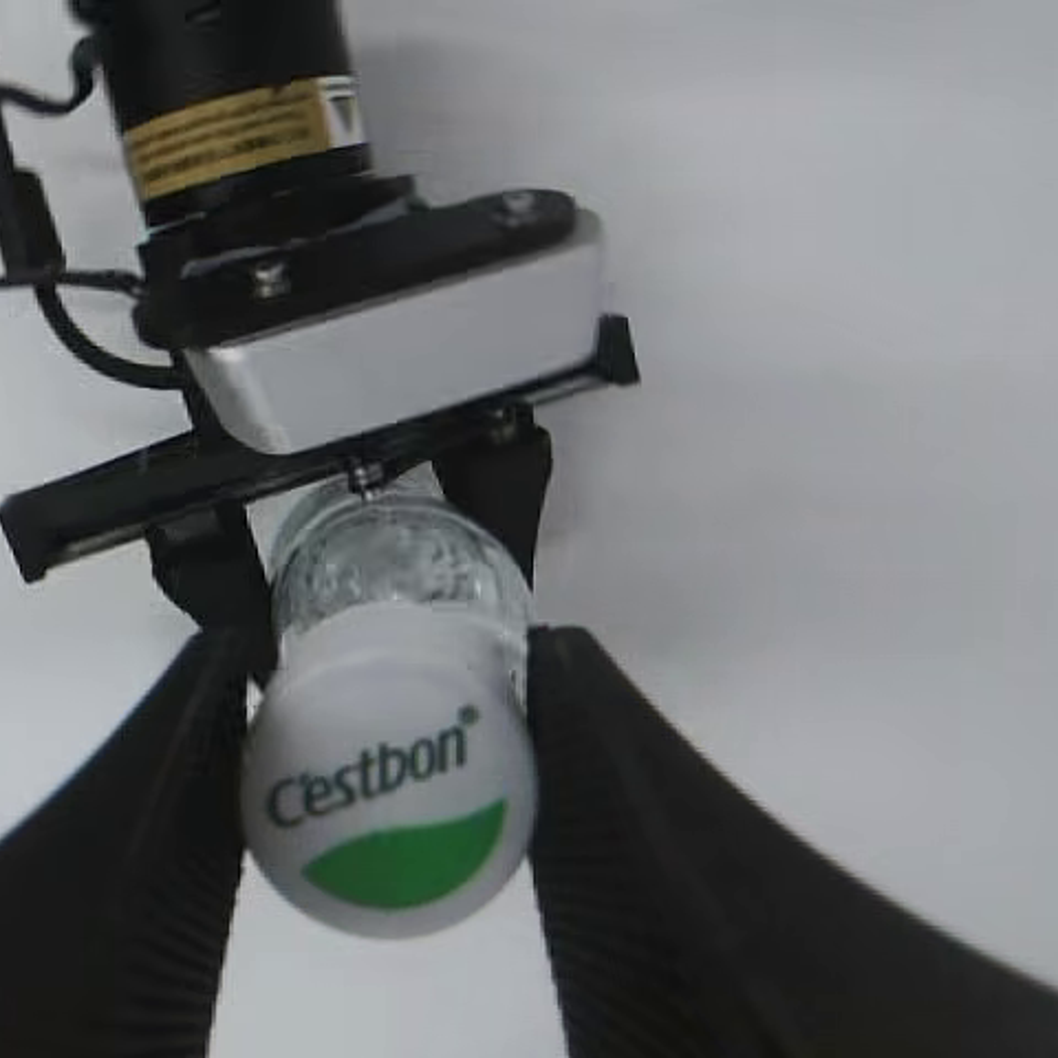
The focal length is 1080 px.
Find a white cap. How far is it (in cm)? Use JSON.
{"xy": [391, 805], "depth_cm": 10.2}
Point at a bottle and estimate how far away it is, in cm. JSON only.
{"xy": [397, 563], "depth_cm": 22.8}
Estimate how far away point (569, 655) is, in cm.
10.9
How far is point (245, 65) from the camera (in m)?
0.23
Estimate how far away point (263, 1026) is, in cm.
33.6
